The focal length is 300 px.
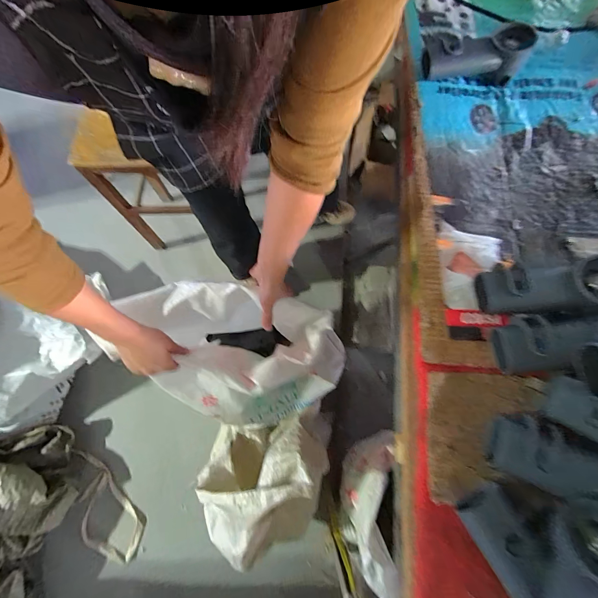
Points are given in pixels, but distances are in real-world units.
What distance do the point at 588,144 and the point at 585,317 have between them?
1.069 ft

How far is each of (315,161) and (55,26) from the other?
0.679 feet

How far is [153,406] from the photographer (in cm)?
113.6

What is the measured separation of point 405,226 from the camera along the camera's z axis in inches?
17.58

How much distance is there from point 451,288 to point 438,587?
330 millimetres

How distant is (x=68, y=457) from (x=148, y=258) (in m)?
0.745

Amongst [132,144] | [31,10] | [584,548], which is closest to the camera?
[31,10]

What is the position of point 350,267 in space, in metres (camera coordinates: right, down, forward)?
(0.207, -0.125, 1.180)

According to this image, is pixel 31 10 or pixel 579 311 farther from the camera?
pixel 579 311

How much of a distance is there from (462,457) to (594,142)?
0.519 m

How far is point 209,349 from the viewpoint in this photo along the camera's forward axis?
562 millimetres

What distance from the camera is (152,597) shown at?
1.017 m

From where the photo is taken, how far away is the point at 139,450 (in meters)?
1.051

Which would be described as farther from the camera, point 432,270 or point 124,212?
point 124,212

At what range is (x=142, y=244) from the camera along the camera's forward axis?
4.009 ft

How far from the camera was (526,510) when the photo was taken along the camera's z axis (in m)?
0.293

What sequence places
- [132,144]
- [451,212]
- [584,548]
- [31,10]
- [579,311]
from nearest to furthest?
[31,10] < [584,548] < [579,311] < [451,212] < [132,144]

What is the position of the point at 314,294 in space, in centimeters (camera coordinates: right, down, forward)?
(6.1, -1.8, 118.7)

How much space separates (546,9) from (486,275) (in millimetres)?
578

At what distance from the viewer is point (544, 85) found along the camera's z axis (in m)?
0.498

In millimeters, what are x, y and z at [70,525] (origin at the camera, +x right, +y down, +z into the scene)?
(-744, 735, 960)

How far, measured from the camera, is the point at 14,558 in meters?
0.839
